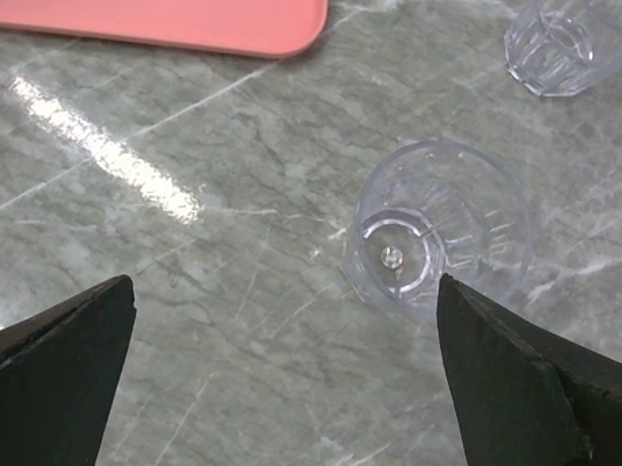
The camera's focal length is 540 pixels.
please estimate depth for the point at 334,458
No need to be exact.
~12in.
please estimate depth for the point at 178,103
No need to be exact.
~13in.
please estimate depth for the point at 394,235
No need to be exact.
~13in.
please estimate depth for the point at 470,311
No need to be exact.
~5in.
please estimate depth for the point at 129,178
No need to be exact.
~13in.
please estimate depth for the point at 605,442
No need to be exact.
~3in.
